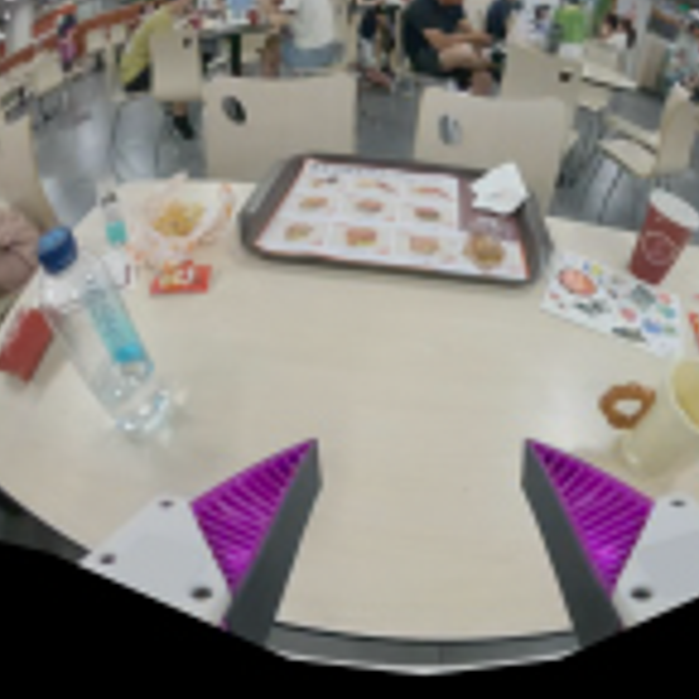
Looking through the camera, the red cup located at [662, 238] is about forty-four centimetres away.
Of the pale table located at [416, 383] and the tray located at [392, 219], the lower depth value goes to the pale table.
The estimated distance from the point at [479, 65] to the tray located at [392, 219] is two hundred nineteen centimetres.
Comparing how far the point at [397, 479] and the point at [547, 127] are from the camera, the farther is the point at [547, 127].
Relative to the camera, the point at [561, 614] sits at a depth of twenty-five centimetres.
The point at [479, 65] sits two hundred one centimetres from the camera.
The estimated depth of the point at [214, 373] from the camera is forty-two centimetres.
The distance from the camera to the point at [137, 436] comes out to thirty-six centimetres.
